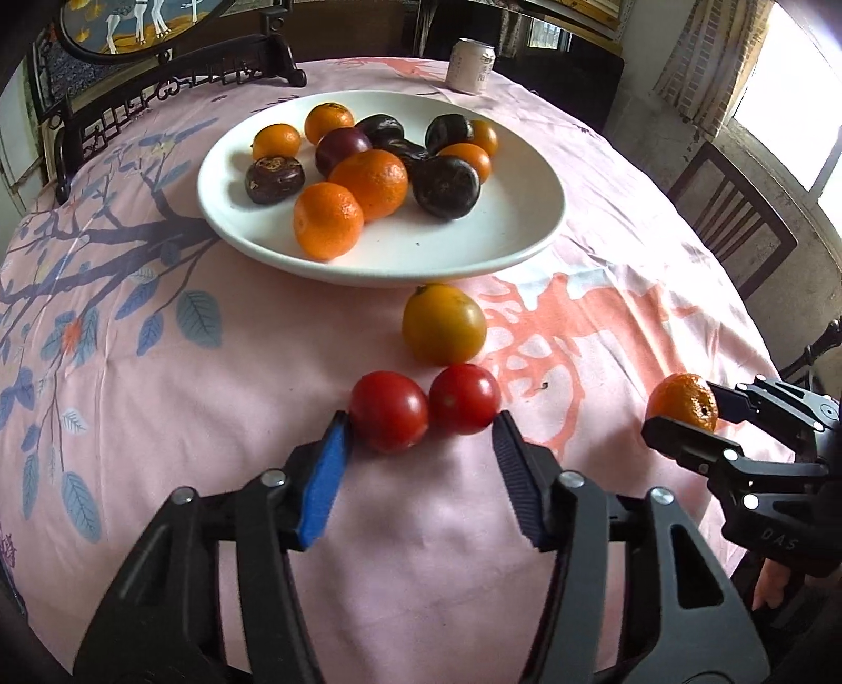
From the viewpoint of this photo, the mandarin is 11.4 cm away.
A grasp on the yellow-orange citrus fruit requires a jaw opening of about 3.5 cm.
From the viewpoint of this photo, the pale drink can is 34.7 cm away.
From the look of it, the white plate is 19.6 cm from the camera.
